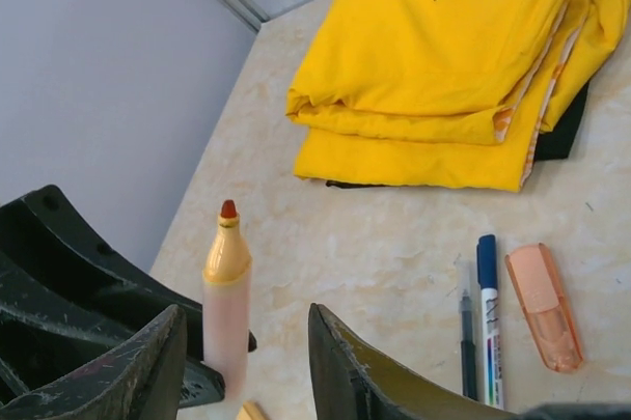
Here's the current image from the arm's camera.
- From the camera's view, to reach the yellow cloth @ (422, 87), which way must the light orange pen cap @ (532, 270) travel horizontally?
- Left.
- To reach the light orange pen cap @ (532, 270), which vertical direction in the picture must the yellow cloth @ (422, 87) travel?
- Down.
